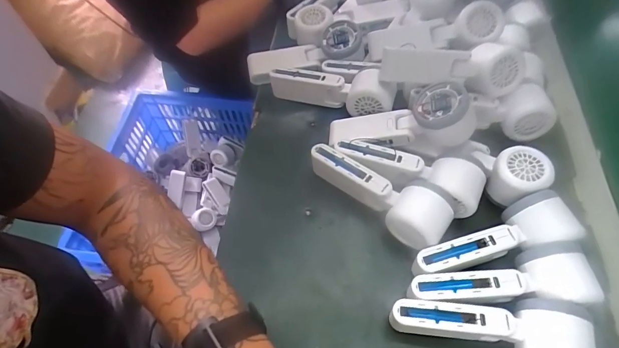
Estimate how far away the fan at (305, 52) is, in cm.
50.8
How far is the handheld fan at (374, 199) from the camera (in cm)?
40.2
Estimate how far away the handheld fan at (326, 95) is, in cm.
46.8
